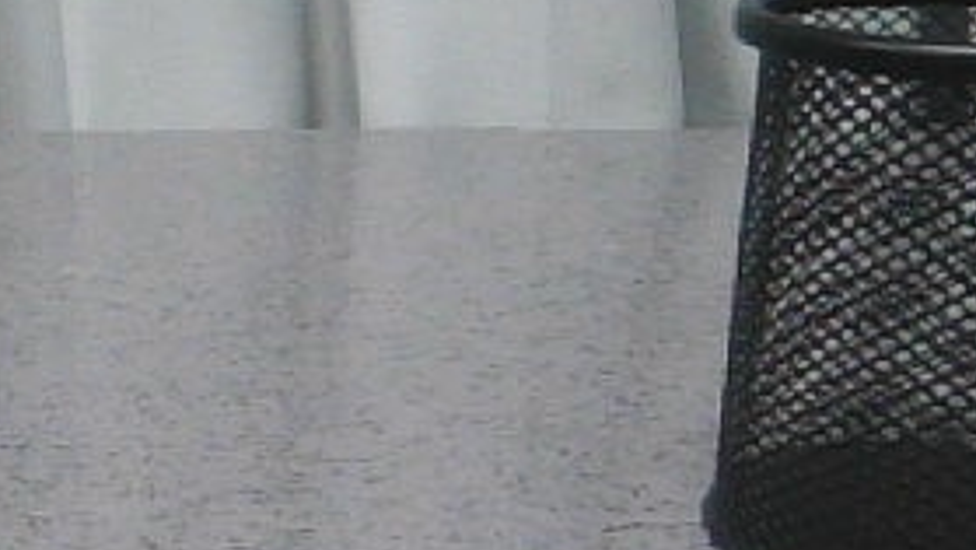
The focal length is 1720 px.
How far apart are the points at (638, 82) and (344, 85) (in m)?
0.128
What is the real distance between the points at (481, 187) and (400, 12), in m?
0.074
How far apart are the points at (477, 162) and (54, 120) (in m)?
0.176
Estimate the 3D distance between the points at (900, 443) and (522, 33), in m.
0.416
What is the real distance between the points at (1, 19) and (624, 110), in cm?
25.5
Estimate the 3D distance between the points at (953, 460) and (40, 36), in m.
0.508
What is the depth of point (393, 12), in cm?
66.3
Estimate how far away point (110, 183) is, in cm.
68.0
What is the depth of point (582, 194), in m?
0.675
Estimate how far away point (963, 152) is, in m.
0.261
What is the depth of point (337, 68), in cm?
72.0
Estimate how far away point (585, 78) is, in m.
0.661
